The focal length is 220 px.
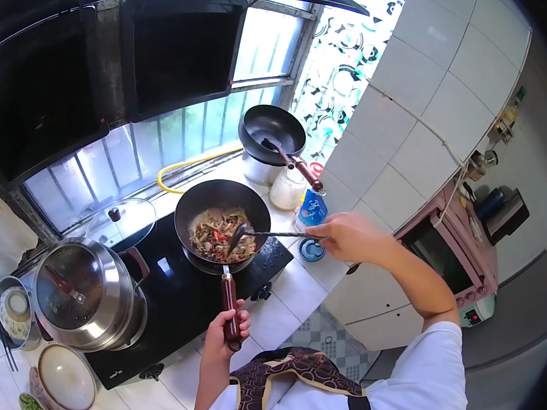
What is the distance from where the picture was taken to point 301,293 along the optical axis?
674 mm

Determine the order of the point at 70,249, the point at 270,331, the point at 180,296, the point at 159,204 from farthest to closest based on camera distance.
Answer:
the point at 180,296
the point at 159,204
the point at 270,331
the point at 70,249

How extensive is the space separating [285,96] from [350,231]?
0.809m

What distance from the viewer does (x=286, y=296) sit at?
2.142 ft

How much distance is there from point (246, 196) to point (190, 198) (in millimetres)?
165

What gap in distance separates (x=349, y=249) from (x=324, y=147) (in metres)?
0.724

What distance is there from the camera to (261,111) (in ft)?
2.792

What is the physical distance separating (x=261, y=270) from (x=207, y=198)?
0.267 m

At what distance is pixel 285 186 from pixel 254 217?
18.4 centimetres

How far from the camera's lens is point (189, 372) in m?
0.442

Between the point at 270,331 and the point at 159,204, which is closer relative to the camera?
the point at 270,331

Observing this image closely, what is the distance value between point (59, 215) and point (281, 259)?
768 millimetres

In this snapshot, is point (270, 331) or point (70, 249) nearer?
point (70, 249)

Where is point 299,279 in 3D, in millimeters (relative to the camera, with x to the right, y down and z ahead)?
(91, 246, 707)

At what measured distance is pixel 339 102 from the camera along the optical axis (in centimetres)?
78.1

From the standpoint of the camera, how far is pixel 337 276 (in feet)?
2.464

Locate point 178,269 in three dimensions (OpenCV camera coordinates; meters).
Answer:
(-0.509, 0.353, 1.082)

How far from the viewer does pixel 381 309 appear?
3.090ft

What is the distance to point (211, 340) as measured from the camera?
34.5cm

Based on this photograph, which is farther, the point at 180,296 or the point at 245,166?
the point at 180,296

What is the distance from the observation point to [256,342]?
0.550 m

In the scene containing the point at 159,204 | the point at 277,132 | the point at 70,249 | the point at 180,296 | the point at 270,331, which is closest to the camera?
the point at 70,249

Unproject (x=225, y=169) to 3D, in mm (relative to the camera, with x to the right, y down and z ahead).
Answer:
(-200, -150, 900)
